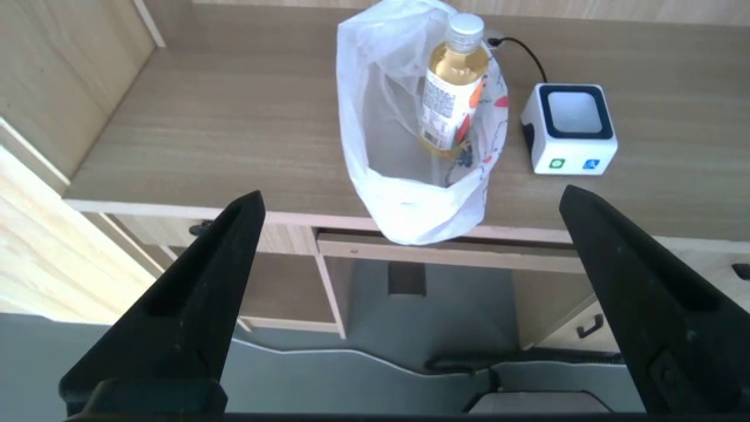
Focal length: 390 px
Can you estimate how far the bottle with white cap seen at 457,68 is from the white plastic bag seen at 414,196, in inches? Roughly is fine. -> 6
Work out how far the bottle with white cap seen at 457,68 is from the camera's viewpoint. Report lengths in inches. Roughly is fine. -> 17
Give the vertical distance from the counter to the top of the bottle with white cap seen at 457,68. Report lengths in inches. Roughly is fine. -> 7
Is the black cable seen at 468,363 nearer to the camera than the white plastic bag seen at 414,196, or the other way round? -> white plastic bag
